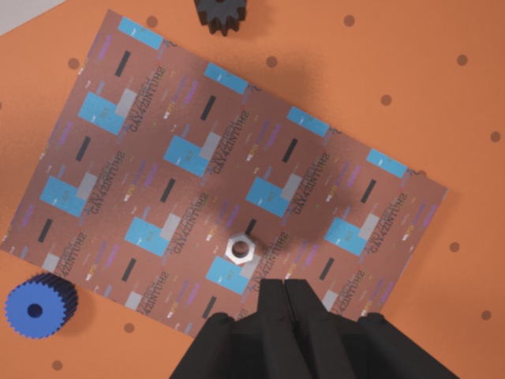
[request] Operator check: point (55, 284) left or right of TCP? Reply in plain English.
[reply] Measured against the claw, point (55, 284) lies left.
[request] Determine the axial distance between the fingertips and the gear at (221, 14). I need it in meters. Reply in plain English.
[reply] The axial distance from the jaws to the gear at (221, 14) is 0.071 metres.
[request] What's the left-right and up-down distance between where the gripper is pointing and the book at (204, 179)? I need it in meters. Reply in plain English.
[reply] The sideways and vertical offset from the gripper's axis to the book at (204, 179) is 0.041 metres to the left and 0.048 metres up.
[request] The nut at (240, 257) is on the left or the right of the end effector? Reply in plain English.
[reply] The side of the gripper that the nut at (240, 257) is on is the left.
